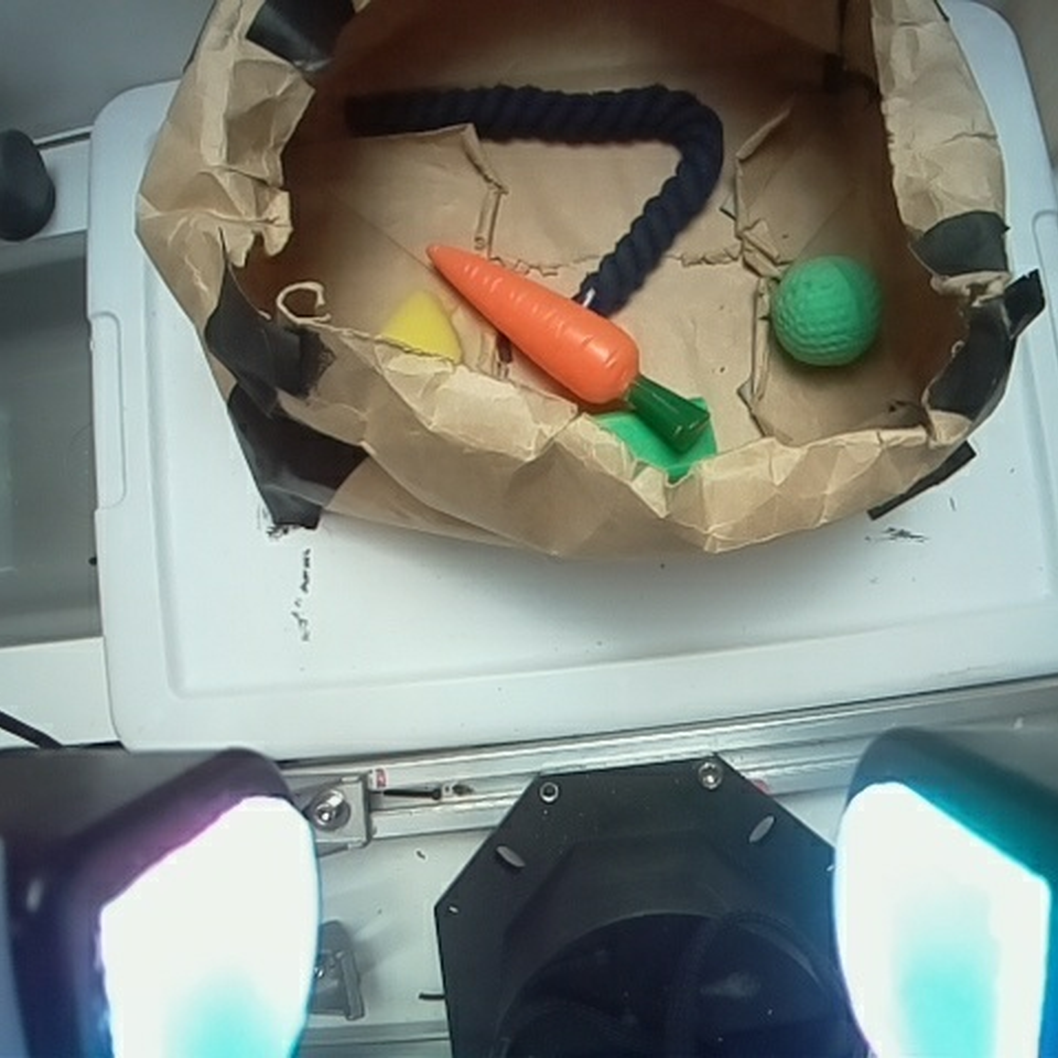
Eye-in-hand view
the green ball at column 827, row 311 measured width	4 centimeters
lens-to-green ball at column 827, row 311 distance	26 centimeters
